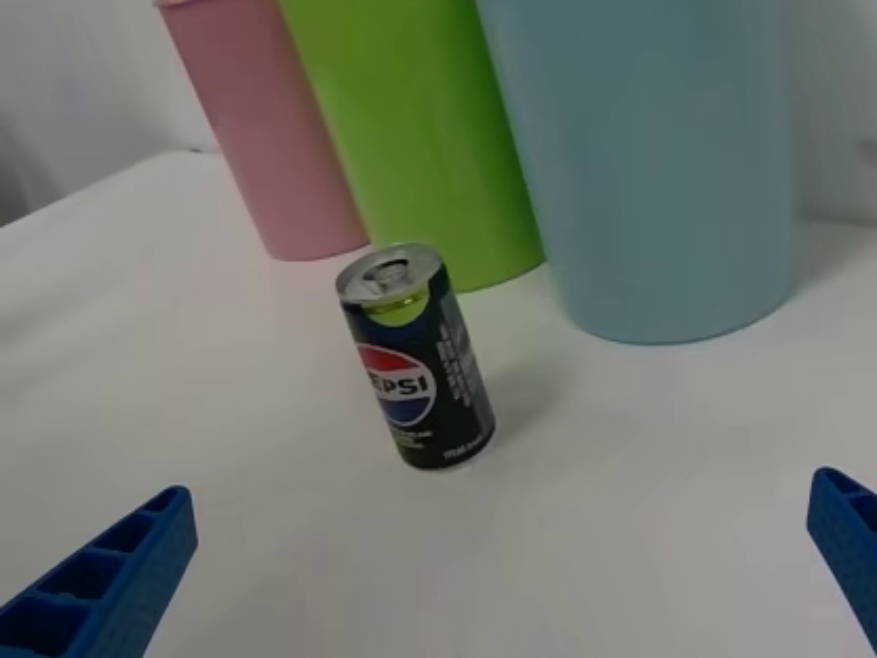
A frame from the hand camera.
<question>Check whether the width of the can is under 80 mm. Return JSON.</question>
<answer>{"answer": true}</answer>
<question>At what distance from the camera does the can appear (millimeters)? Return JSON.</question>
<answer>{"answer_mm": 381}</answer>
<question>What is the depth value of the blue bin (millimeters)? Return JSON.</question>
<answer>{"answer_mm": 403}</answer>
